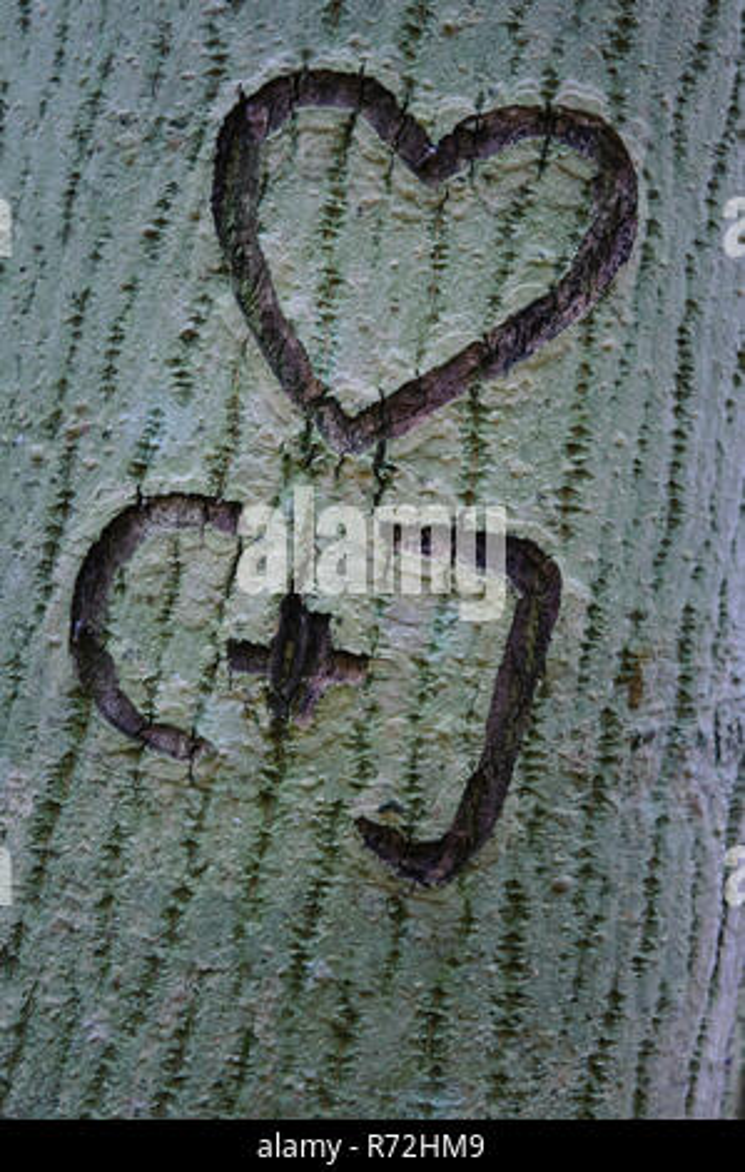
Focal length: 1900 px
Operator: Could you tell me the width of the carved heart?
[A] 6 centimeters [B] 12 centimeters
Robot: B
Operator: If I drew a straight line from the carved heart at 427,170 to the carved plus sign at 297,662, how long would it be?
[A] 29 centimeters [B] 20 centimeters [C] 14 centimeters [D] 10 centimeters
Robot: C
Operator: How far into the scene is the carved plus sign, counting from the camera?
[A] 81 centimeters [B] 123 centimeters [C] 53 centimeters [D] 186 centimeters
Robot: C
